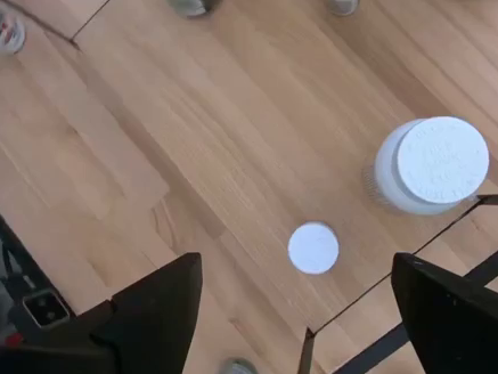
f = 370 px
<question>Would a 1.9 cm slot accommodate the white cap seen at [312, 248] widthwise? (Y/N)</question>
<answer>N.</answer>
